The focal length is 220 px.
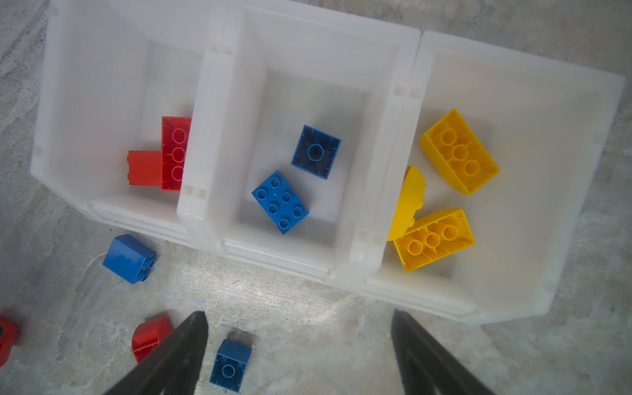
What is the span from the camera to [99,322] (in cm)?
24.8

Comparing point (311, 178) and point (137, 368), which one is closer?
point (137, 368)

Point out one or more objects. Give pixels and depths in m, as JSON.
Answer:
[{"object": "brighter blue six-stud brick", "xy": [280, 202], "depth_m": 0.205}, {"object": "dark blue square brick", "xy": [316, 152], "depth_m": 0.183}]

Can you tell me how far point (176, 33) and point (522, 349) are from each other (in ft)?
1.416

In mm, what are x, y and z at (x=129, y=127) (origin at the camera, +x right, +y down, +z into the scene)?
(-171, -64, 217)

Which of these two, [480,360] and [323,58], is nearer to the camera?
[323,58]

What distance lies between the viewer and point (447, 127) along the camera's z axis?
0.645 feet

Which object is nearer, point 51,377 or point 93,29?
point 93,29

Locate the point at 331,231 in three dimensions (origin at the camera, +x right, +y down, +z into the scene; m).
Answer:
(0.027, 0.032, 0.226)

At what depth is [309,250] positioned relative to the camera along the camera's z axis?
0.203 m

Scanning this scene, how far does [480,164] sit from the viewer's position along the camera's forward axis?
0.640 feet

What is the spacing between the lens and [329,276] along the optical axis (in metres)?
0.185

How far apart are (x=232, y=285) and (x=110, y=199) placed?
137 mm

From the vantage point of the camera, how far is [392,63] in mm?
144

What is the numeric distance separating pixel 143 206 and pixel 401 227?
0.759 ft

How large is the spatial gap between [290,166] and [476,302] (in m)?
0.196

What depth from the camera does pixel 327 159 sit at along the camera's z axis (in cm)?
18.3

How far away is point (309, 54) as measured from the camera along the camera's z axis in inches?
6.75
